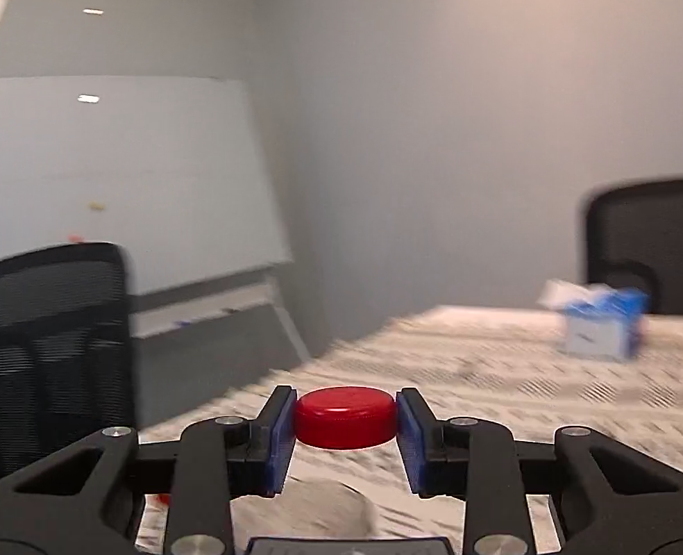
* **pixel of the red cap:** (x=345, y=417)
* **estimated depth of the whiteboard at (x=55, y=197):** 1.8 m
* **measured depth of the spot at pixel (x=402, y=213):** 2.4 m
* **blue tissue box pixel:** (x=600, y=322)
